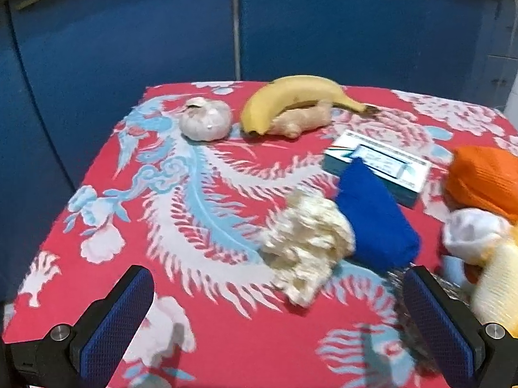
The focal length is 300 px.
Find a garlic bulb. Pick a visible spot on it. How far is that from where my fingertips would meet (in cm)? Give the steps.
Where the fingertips would meet: at (280, 259), depth ≈ 13.1 cm
Garlic bulb: at (206, 121), depth ≈ 27.7 cm
Ahead = object depth - fingertip depth = 27.7 - 13.1 = 14.6 cm
Right of the fingertips ≈ -7.2 cm
Down from the fingertips ≈ -9.3 cm
Straight-line distance = √(ahead² + right² + down²) = √(14.6² + (-7.2)² + (-9.3)²) = 18.7 cm
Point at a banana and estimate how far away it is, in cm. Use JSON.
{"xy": [296, 91], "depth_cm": 33.3}
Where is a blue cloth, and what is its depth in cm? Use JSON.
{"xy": [387, 243], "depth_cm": 18.0}
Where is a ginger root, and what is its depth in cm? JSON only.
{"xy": [291, 123], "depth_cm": 29.2}
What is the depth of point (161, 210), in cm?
22.7
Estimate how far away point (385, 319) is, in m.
0.164
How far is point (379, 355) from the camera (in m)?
0.146
